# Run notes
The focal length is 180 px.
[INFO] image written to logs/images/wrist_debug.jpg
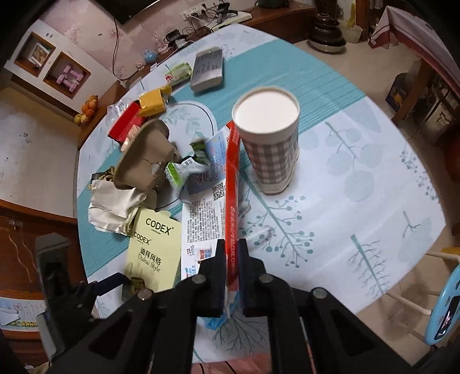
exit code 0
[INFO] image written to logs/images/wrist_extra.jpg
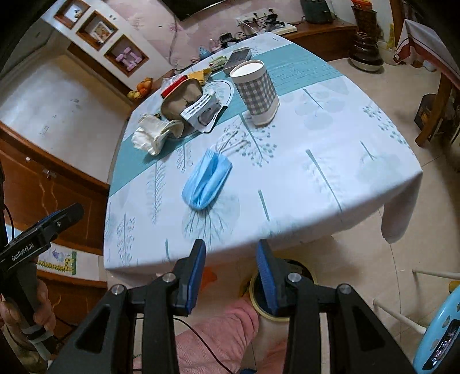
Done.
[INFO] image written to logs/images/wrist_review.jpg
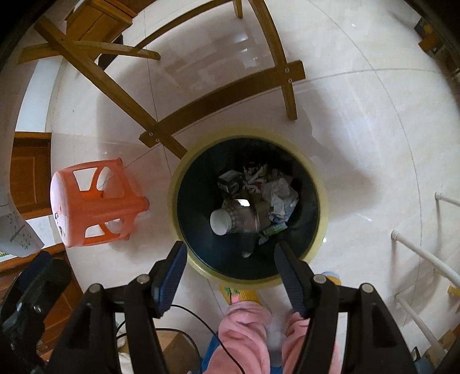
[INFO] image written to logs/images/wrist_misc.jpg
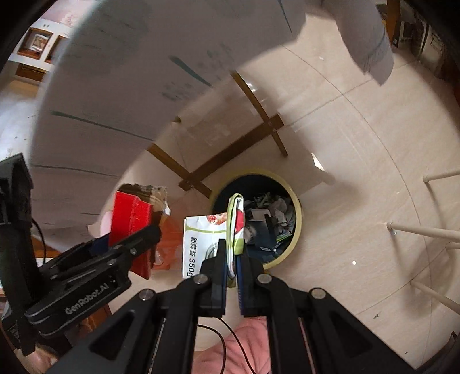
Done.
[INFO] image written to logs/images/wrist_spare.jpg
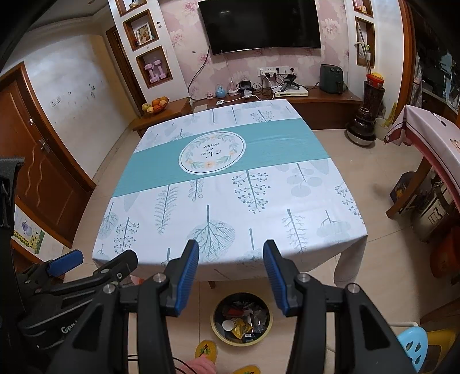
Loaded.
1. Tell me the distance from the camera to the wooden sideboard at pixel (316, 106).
133.4 centimeters
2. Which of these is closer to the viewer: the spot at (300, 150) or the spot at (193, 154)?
the spot at (300, 150)
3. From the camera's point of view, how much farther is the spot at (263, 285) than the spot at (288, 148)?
37.8 centimeters
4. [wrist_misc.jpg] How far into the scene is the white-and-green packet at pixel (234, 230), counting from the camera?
11.6 centimeters
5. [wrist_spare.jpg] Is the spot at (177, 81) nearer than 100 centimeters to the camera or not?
no
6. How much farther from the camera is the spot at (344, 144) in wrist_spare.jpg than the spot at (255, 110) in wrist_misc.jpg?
67.1 centimeters
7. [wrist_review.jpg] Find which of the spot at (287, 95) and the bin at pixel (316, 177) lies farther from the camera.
the spot at (287, 95)
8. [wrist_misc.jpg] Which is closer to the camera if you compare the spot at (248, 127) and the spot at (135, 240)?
the spot at (135, 240)
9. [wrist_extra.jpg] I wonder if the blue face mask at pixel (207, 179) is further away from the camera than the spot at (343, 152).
yes
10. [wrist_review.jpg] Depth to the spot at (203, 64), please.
47.9 centimeters
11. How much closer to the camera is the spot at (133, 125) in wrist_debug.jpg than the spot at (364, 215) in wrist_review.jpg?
11.0 centimeters
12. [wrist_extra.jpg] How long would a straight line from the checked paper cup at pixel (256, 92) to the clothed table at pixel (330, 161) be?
13.5 centimeters
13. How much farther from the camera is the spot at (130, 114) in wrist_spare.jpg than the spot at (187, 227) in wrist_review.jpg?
236.1 centimeters
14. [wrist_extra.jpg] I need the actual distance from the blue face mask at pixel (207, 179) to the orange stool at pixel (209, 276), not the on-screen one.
75.8 centimeters
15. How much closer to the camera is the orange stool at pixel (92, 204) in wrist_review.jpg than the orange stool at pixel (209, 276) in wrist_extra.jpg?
46.0 centimeters
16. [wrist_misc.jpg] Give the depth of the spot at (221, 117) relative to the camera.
76.1 centimeters
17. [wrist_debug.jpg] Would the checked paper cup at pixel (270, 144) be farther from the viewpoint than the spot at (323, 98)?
no
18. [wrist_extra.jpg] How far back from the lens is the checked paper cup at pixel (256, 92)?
21.1 centimeters
